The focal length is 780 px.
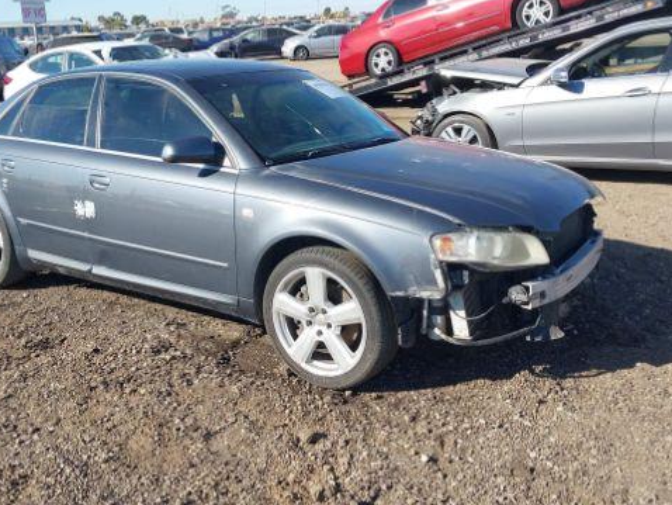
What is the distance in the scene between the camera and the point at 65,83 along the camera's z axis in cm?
495

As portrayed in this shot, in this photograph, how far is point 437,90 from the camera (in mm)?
11771

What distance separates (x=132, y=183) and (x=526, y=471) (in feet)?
8.37

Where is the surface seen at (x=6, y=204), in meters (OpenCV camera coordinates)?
(-2.17, -0.31, 5.03)

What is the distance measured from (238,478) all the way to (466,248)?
137 cm

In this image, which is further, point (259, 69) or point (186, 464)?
point (259, 69)

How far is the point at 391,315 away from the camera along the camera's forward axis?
11.7ft

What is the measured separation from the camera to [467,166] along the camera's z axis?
4184 millimetres

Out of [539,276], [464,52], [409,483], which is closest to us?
[409,483]

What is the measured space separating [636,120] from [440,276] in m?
4.53

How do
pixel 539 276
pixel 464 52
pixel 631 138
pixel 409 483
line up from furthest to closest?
pixel 464 52, pixel 631 138, pixel 539 276, pixel 409 483

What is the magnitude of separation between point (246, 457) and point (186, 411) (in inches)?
19.8

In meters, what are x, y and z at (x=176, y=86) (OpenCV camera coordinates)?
(-0.91, -0.95, 4.39)

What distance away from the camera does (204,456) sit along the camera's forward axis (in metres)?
3.28

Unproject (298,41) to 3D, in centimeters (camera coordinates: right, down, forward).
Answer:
(-162, -918, 3371)

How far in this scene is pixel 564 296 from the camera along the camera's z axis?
12.4ft

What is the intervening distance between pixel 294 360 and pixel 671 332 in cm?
210

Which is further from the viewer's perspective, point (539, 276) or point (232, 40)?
point (232, 40)

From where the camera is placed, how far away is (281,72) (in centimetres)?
494

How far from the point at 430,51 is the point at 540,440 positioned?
983cm

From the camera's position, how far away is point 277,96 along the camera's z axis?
15.1 feet

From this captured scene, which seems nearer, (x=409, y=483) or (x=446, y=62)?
(x=409, y=483)

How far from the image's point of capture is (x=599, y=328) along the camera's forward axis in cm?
446
